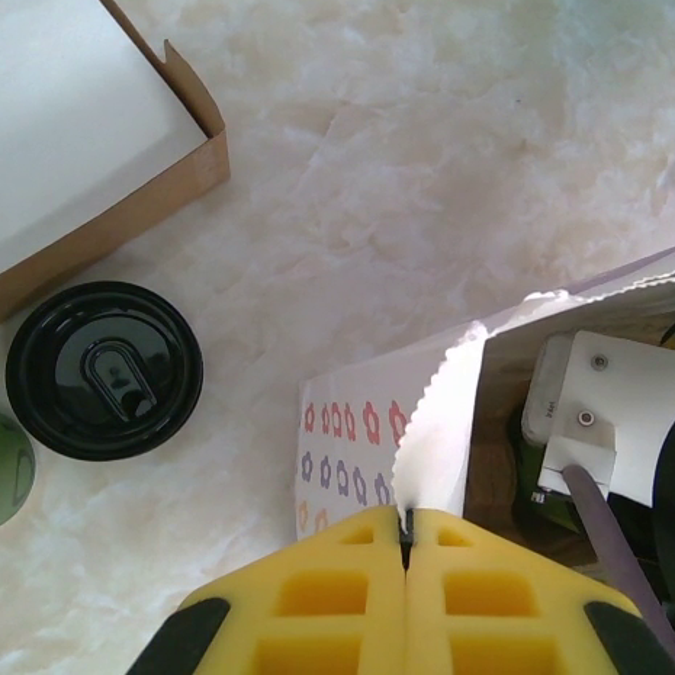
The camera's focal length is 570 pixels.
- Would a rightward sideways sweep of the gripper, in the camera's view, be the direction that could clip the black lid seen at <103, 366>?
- no
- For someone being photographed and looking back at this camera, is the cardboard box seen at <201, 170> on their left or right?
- right
